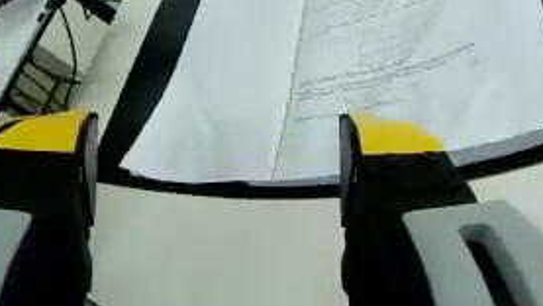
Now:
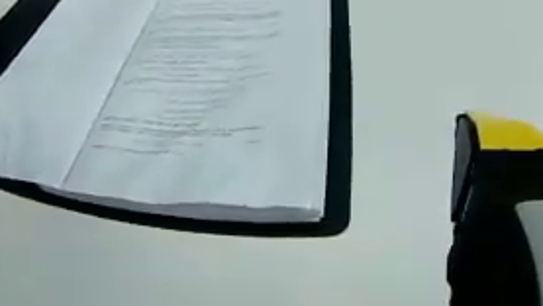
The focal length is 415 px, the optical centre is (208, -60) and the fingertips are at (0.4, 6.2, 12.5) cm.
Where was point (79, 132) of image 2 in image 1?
[276, 109]
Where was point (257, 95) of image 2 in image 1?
[459, 6]
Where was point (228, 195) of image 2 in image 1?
[466, 134]
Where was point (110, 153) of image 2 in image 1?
[320, 124]
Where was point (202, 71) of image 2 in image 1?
out of view
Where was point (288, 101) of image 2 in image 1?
[494, 2]
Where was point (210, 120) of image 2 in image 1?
[418, 52]
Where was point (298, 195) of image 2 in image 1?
[542, 111]
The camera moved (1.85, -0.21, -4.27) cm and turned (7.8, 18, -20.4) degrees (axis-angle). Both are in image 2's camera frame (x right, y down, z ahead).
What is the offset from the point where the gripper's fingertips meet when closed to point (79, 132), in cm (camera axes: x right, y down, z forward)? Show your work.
Match in image 1: (276, 109)
Lens distortion: too large to triangulate
Depth by eye ≈ 30.5 cm
Right of the camera ≈ -10.7 cm
Down from the camera ≈ 15.9 cm
From the fingertips = (right, down, depth) - fingertips = (-10.7, 15.9, 30.5) - (0.4, 6.2, 12.5) = (-11.1, 9.7, 18.0) cm
Is that point where the fingertips would close? no
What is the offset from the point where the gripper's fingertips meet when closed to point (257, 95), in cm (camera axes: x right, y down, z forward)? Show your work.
Match in image 1: (459, 6)
Lens distortion: too large to triangulate
Depth by eye ≈ 28.8 cm
Right of the camera ≈ 3.6 cm
Down from the camera ≈ 11.4 cm
From the fingertips = (right, down, depth) - fingertips = (3.6, 11.4, 28.8) - (0.4, 6.2, 12.5) = (3.2, 5.2, 16.3) cm
Is that point where the fingertips would close? no
